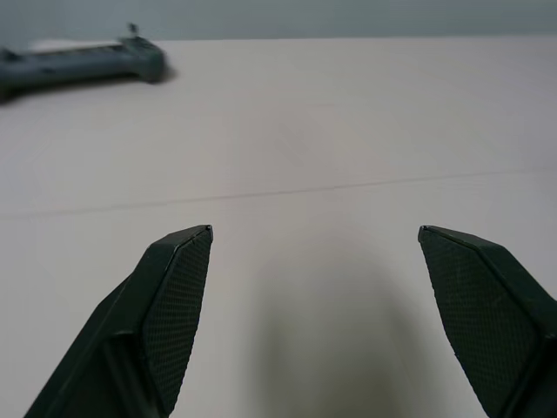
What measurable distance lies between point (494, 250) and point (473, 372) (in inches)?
1.06

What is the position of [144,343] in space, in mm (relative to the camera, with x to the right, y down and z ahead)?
(-23, 23, 58)

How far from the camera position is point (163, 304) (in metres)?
0.065

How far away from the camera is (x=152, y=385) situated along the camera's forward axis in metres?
0.063

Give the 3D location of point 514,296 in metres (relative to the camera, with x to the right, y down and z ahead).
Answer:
(0.043, 0.016, 0.062)

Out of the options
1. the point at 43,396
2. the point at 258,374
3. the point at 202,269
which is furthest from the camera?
the point at 258,374

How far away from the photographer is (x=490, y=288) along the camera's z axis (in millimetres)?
68

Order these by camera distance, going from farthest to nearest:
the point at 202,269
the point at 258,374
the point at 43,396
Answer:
the point at 258,374
the point at 202,269
the point at 43,396

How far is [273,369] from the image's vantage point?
0.515 feet

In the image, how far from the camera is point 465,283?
0.077 metres

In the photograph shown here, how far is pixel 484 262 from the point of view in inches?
2.78

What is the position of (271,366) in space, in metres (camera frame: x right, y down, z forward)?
(-0.003, 0.072, 0.158)

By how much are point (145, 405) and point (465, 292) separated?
71 millimetres

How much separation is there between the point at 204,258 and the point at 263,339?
3.48 inches

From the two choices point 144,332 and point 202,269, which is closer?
point 144,332

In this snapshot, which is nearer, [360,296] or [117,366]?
[117,366]

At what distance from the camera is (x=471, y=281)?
75 millimetres

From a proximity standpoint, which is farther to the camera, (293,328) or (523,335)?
(293,328)

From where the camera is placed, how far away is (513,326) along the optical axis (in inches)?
2.44

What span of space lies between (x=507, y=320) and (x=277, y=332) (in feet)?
0.399

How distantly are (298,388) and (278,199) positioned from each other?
13.9 centimetres

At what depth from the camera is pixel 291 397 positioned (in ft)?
0.485

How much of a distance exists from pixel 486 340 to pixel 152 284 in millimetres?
68
